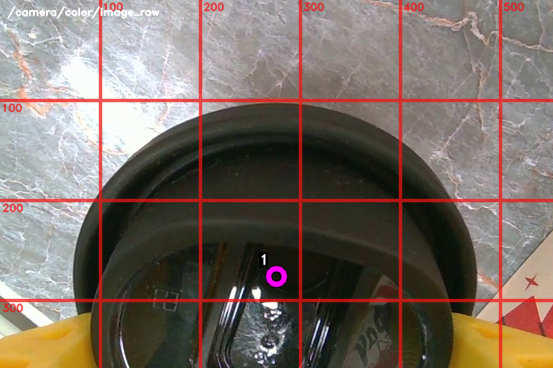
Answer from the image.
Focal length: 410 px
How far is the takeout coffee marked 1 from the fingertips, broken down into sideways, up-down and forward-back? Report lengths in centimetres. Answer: Right 0.1 centimeters / up 1.9 centimeters / back 0.4 centimeters.
